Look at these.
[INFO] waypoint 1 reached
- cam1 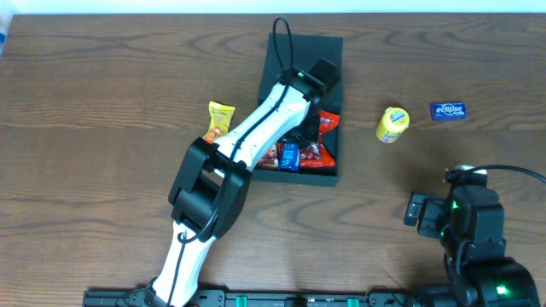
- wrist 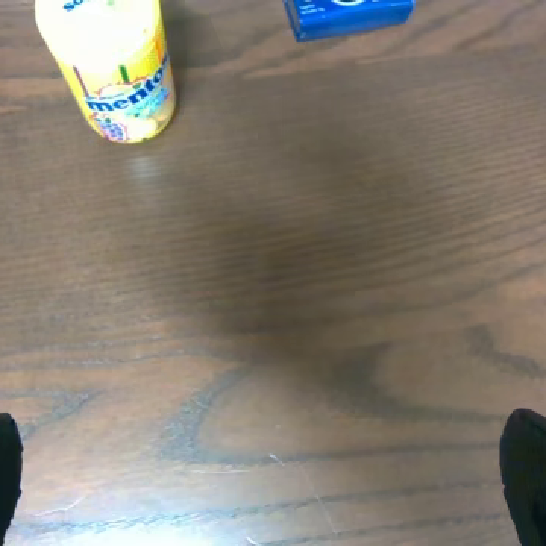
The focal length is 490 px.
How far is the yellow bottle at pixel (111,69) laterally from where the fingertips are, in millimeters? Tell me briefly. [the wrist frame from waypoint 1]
About 68 mm to the left, I think.
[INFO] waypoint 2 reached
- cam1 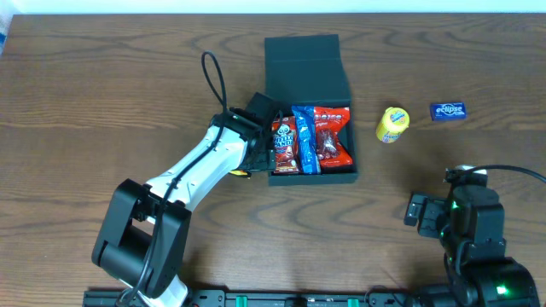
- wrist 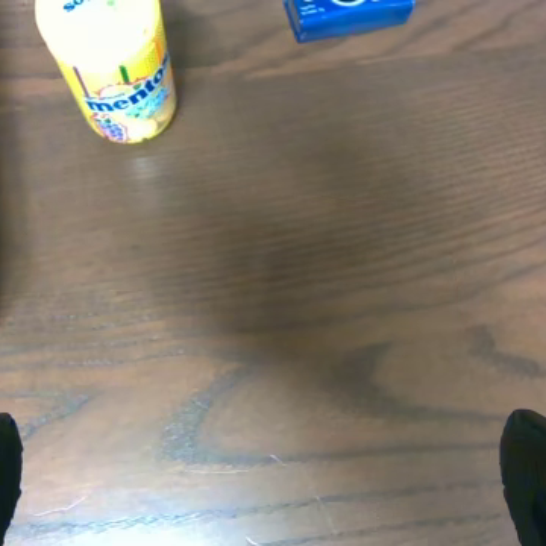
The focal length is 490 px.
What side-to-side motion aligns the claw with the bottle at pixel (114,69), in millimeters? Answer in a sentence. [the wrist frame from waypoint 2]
It comes to 66 mm to the left.
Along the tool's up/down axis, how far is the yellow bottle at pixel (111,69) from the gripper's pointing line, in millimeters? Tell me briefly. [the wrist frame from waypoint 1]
Target offset 62 mm up.
